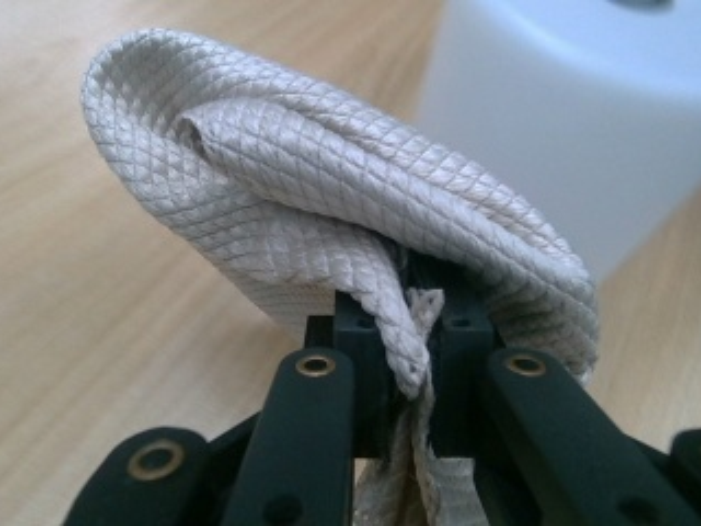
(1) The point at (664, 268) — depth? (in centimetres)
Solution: Somewhere near 21.8 centimetres.
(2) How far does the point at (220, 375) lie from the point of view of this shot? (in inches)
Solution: 6.7 inches or so.
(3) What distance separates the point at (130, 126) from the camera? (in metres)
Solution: The depth is 0.096 metres.
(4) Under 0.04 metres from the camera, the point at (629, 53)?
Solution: No.
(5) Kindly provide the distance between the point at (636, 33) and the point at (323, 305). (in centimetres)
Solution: 8.8 centimetres
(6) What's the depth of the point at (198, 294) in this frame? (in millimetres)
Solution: Roughly 187 millimetres from the viewpoint.
